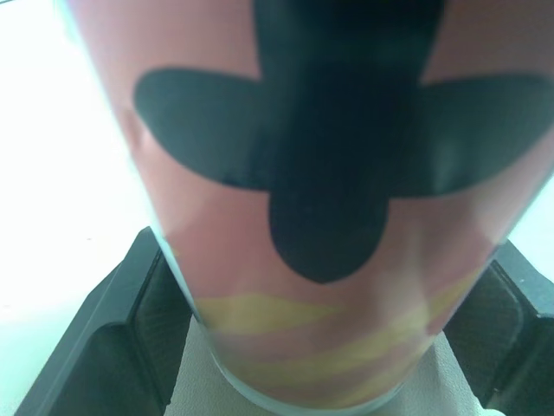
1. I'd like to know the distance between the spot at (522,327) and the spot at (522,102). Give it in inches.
1.5
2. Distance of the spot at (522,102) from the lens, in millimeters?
40
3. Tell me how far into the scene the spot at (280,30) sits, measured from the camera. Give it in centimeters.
3.5
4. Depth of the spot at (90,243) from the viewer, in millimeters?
114
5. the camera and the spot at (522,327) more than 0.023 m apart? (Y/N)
Y
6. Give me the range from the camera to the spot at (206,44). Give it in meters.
0.036
